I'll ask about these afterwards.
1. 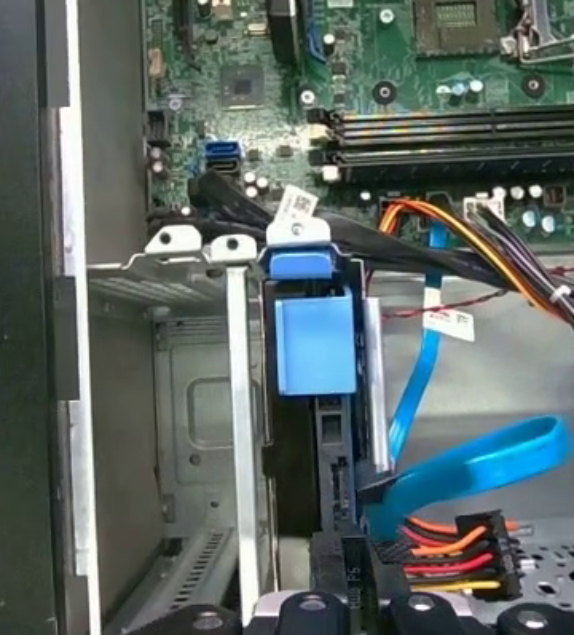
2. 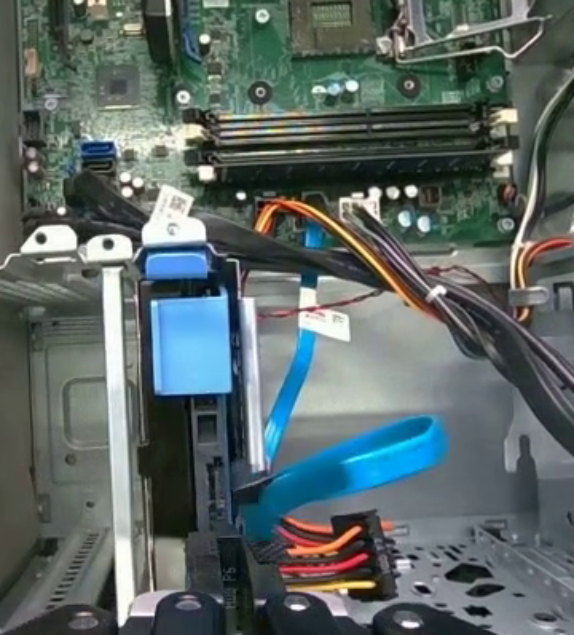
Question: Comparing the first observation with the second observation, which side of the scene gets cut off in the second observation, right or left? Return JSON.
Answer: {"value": "left"}

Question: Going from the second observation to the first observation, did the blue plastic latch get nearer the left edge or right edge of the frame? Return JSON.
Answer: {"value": "right edge"}

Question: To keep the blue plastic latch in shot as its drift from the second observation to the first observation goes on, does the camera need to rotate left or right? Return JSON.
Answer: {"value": "right"}

